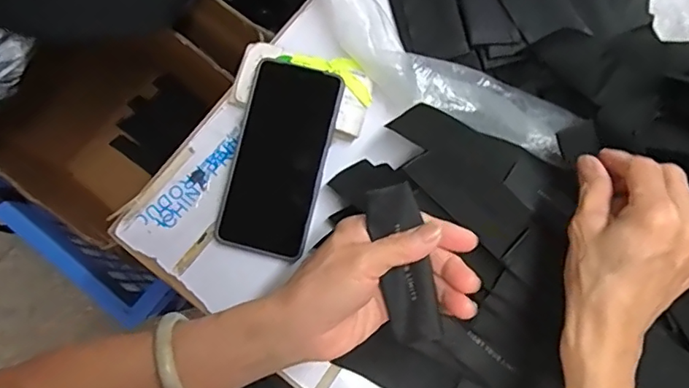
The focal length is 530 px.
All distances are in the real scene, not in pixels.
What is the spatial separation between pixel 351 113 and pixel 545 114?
17.0cm

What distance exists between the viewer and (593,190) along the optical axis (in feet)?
1.108

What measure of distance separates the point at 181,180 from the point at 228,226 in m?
0.061

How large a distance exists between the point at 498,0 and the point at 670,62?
160 mm

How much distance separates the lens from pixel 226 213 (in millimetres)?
463

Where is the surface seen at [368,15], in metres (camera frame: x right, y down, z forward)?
(0.021, -0.159, 0.473)

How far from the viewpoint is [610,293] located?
11.93 inches

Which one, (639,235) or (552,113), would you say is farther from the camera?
(552,113)

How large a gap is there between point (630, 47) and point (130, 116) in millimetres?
1042

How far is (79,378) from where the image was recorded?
332mm

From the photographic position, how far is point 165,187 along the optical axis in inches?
18.64

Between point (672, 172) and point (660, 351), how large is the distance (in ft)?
0.527

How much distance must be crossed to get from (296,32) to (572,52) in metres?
0.242

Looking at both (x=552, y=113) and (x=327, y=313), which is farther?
(x=552, y=113)

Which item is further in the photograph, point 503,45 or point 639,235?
point 503,45

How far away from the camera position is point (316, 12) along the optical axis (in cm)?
49.7

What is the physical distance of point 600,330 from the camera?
1.001 ft

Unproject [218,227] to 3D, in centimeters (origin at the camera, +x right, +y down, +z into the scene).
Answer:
(-11.0, 2.9, 46.3)

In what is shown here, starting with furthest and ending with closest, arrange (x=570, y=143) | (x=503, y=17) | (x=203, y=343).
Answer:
(x=503, y=17), (x=570, y=143), (x=203, y=343)

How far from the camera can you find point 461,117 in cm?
44.6

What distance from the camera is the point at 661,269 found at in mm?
297

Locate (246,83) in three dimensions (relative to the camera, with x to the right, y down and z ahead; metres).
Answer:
(-0.087, -0.098, 0.473)

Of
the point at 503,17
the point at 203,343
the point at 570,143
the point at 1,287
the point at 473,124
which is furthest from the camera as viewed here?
the point at 1,287
